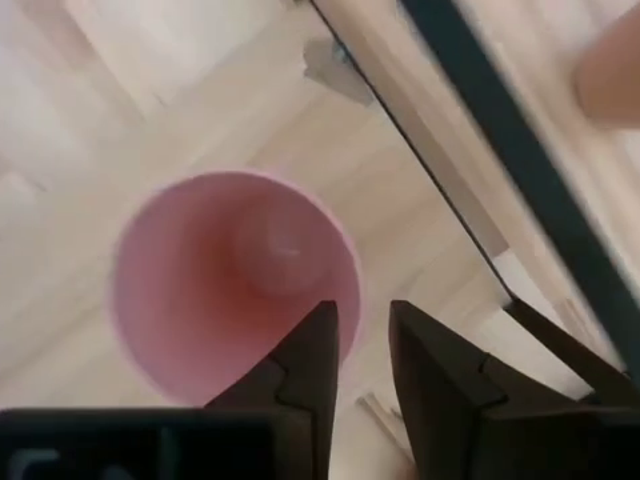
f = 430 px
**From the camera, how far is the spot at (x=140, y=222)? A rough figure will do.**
5 inches

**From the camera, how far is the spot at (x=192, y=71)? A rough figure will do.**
11 inches

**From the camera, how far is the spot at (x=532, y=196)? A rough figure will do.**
4 inches

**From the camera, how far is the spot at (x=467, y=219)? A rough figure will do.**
11 inches

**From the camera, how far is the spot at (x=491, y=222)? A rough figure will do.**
11 inches

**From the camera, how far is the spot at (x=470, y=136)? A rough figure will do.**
11 inches

